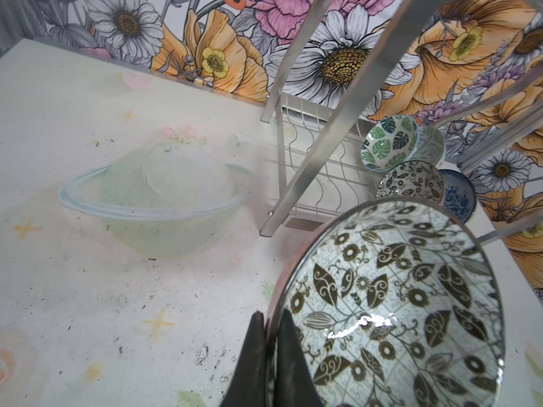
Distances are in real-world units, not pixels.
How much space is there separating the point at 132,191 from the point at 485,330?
15.13 inches

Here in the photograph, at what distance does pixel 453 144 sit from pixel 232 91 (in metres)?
0.71

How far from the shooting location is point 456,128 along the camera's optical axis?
0.68 m

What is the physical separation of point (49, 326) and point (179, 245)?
0.467 feet

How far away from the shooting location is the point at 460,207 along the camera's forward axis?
0.43 metres

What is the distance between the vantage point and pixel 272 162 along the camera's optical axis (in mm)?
458

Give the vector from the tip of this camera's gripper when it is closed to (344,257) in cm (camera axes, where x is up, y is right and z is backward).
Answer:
(1.8, 4.4, -4.0)

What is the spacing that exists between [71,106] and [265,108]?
1.109 ft

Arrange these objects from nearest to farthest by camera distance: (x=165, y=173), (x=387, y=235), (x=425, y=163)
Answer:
(x=387, y=235) → (x=165, y=173) → (x=425, y=163)

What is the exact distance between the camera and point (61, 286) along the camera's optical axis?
0.831 ft

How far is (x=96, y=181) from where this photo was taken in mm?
321

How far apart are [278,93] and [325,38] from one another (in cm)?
14.7

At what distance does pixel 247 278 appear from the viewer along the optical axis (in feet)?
1.06

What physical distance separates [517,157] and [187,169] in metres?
0.91

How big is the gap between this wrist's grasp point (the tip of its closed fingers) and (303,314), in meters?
0.03

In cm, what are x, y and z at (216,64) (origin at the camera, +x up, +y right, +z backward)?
(28.8, -12.1, -49.7)

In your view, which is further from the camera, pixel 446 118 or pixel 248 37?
pixel 446 118

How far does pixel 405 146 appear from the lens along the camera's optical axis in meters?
0.49

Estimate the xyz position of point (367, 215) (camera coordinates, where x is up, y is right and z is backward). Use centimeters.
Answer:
(-0.5, 4.7, -11.3)

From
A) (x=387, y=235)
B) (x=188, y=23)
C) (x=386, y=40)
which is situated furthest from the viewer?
(x=188, y=23)

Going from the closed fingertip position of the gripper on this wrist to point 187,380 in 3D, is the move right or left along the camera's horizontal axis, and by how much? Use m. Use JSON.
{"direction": "left", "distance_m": 0.089}

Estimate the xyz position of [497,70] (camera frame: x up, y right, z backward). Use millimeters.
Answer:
(296, 537, -533)

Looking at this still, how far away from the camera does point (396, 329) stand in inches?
5.34

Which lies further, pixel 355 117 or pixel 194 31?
pixel 194 31

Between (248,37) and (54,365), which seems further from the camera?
(248,37)

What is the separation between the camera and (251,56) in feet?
1.60

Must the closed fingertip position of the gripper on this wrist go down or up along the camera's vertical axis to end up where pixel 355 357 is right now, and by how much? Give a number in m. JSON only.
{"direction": "down", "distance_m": 0.034}
